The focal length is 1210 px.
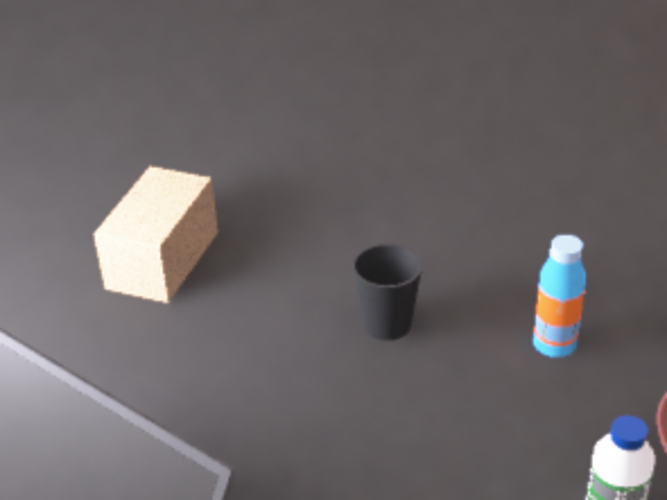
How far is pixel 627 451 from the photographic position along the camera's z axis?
40.71 inches

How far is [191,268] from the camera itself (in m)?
1.406

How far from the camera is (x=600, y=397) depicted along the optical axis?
122.6 centimetres

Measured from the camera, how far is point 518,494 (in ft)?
3.705

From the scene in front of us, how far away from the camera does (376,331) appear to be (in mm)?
1296

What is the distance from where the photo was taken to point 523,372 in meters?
1.258

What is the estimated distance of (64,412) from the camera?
1020 millimetres
